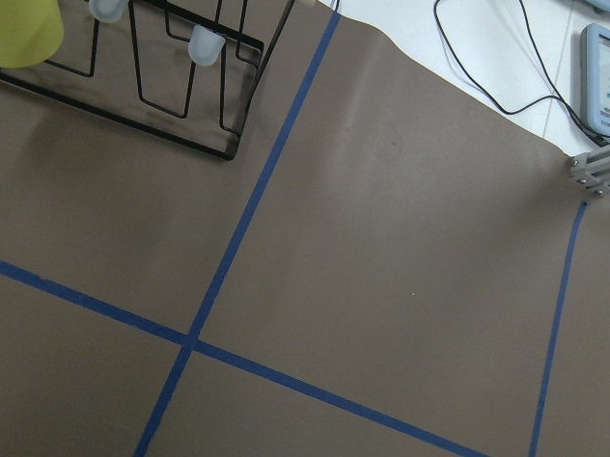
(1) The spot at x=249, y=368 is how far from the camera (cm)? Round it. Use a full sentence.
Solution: The spot at x=249, y=368 has a depth from the camera of 42 centimetres.
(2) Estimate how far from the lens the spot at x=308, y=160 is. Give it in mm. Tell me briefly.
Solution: The spot at x=308, y=160 sits 474 millimetres from the camera.
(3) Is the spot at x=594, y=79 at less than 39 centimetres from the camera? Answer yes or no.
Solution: no
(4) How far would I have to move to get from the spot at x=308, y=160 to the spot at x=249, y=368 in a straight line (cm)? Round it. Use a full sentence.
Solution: In the real scene, the spot at x=308, y=160 and the spot at x=249, y=368 are separated by 22 centimetres, point to point.
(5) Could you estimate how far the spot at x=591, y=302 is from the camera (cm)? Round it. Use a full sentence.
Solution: The range from the camera to the spot at x=591, y=302 is 57 centimetres.
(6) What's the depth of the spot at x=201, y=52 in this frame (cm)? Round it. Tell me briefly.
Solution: The depth of the spot at x=201, y=52 is 29 centimetres.
